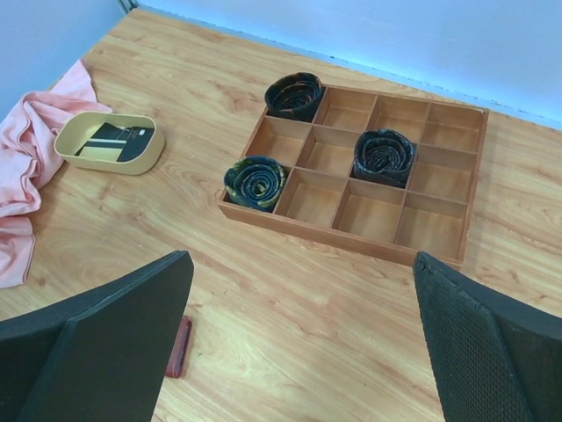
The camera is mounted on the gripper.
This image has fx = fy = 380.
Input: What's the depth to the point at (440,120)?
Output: ~0.589 m.
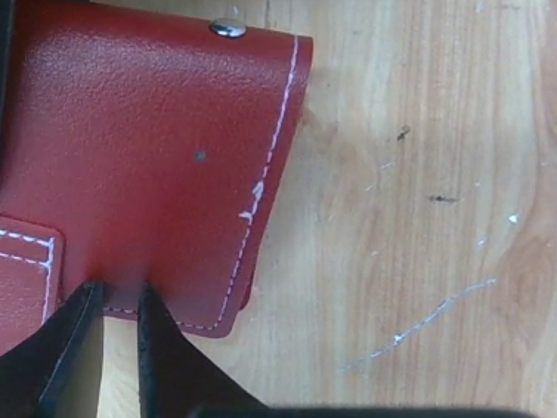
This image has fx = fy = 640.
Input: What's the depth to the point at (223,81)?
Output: ~0.120 m.
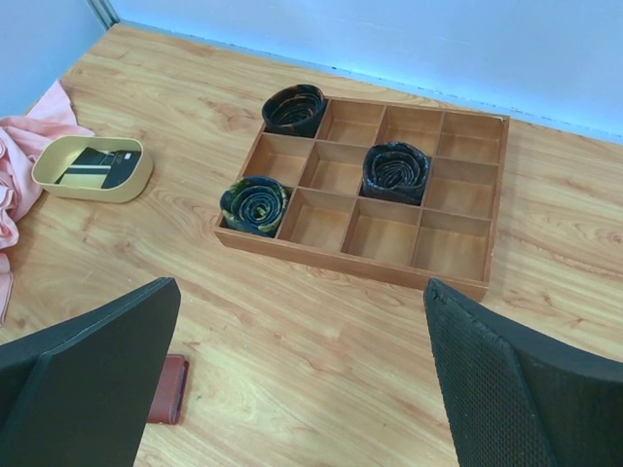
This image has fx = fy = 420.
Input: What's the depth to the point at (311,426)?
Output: ~0.464 m.
